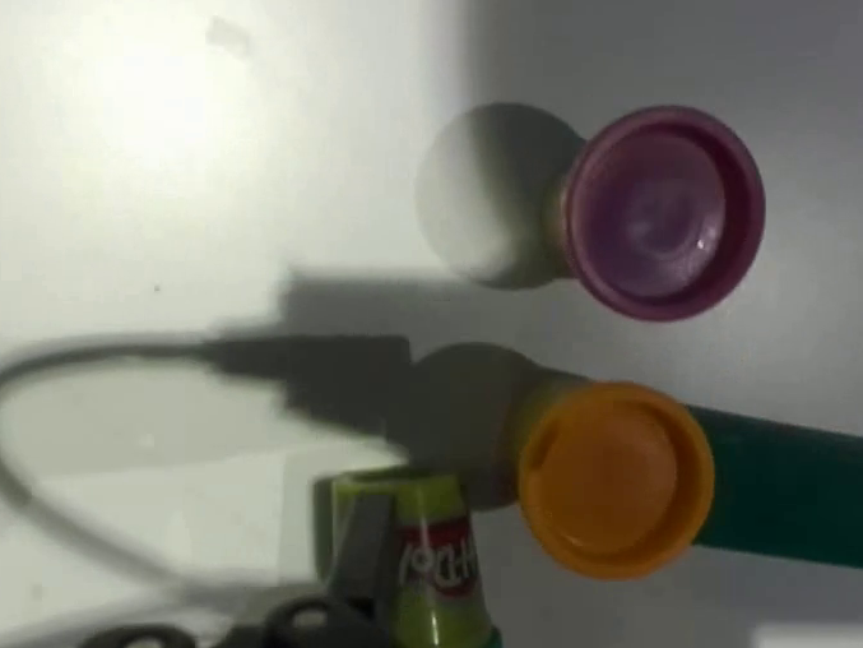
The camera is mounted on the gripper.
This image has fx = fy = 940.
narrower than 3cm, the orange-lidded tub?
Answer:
nope
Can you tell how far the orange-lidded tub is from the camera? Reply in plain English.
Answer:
The distance between the lens and the orange-lidded tub is 24.4cm.
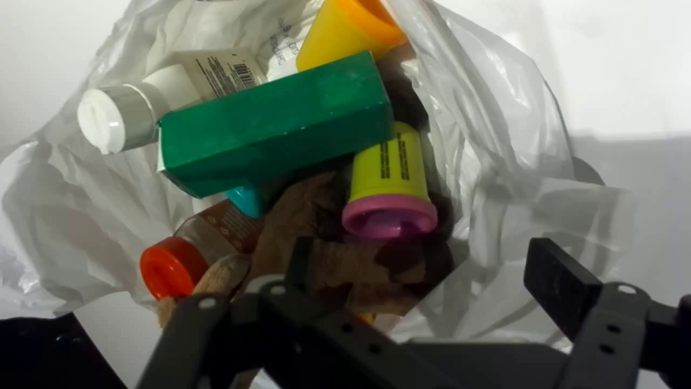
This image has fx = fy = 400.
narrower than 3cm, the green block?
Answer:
nope
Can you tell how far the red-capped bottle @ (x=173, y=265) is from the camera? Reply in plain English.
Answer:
The distance between the lens and the red-capped bottle @ (x=173, y=265) is 22.0cm.
